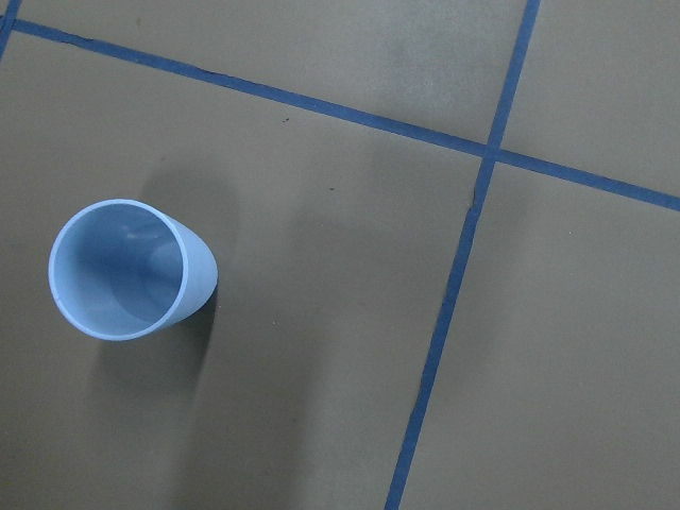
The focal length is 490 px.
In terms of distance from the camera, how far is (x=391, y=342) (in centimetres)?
36.7

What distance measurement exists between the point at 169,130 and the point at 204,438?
236 mm

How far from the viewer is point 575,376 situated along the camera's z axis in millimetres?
361

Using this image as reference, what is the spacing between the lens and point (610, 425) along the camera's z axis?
0.358 meters

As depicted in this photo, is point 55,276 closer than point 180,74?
Yes

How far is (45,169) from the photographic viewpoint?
1.254 feet

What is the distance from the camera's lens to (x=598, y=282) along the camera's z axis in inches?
14.38

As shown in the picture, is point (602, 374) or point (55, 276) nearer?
point (55, 276)

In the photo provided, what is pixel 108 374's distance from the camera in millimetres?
371

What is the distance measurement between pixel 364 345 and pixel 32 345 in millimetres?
253

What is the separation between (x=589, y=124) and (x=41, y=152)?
423 millimetres

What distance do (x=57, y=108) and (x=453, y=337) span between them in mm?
354

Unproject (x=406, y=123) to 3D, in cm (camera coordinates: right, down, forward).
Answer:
(5.0, -9.9, 37.7)

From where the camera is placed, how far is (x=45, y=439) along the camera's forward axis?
1.210ft

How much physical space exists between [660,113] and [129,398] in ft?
1.498

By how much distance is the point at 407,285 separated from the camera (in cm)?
36.9

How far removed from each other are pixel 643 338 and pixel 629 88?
189 mm

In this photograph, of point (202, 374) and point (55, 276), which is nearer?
point (55, 276)

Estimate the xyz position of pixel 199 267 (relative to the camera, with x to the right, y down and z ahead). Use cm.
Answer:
(-8.8, 0.9, 30.4)

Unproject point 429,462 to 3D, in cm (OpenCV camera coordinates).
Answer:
(6.5, 15.4, 36.0)

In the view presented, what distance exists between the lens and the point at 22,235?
0.379 m
